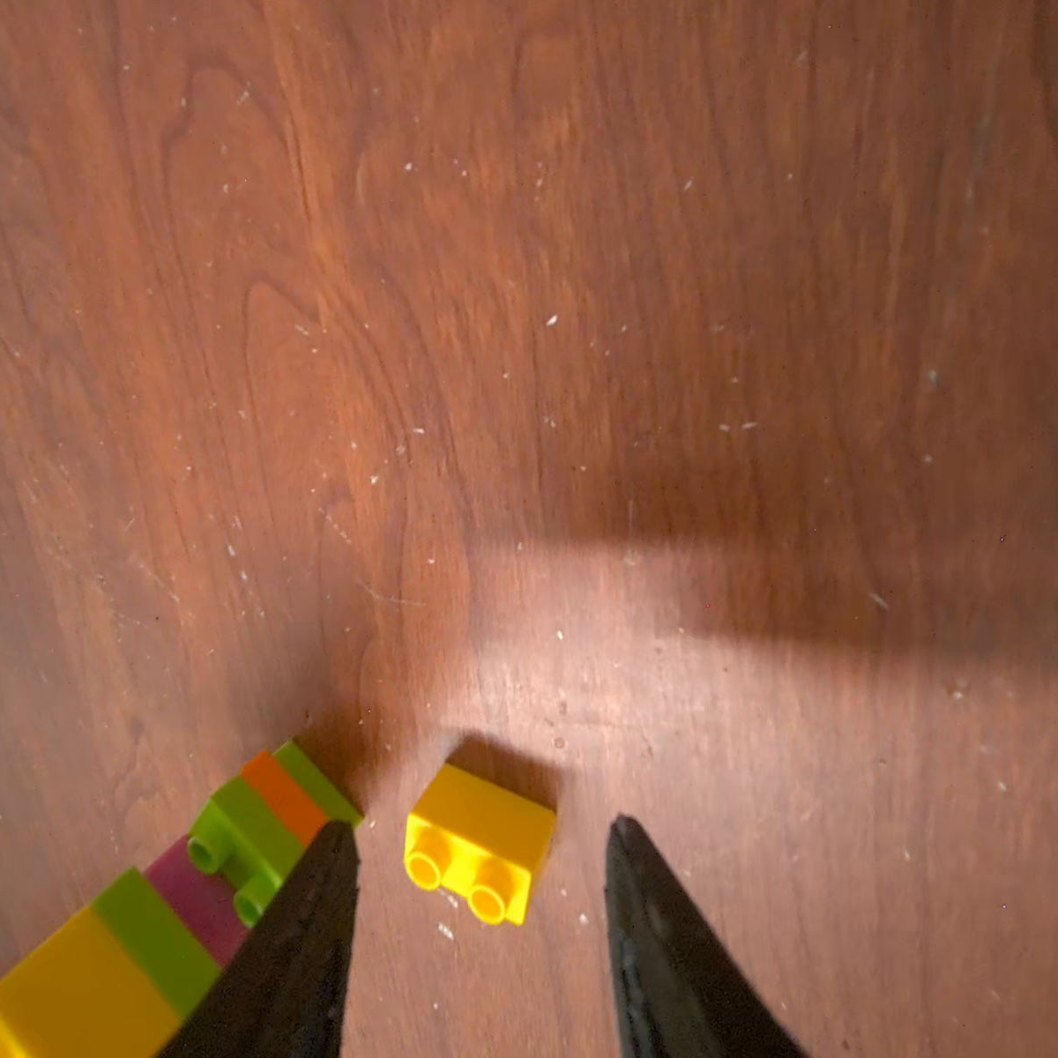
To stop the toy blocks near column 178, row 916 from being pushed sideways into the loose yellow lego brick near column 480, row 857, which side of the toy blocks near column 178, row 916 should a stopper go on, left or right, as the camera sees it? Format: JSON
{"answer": "right"}
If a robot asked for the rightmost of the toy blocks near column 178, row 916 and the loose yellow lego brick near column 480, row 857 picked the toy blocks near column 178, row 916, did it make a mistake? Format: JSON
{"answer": "yes"}
